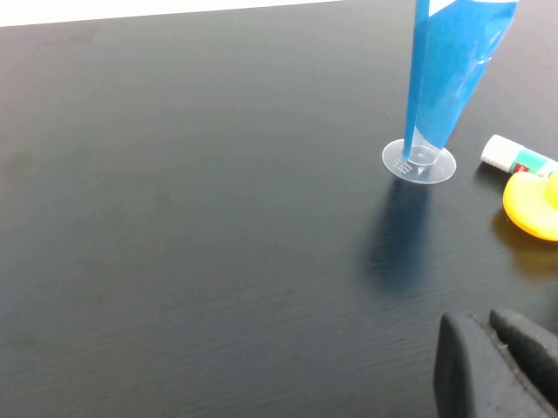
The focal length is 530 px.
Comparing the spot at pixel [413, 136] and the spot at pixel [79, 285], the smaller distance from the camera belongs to the spot at pixel [79, 285].
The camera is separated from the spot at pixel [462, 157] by 38.7 cm.
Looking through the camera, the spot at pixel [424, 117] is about 33.7 cm away.
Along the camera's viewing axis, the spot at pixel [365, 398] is 24.0 cm out.
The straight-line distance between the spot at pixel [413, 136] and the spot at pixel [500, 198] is 7.1 cm.
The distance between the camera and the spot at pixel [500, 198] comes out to 35.3 cm.
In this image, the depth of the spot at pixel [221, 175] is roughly 35.9 cm.
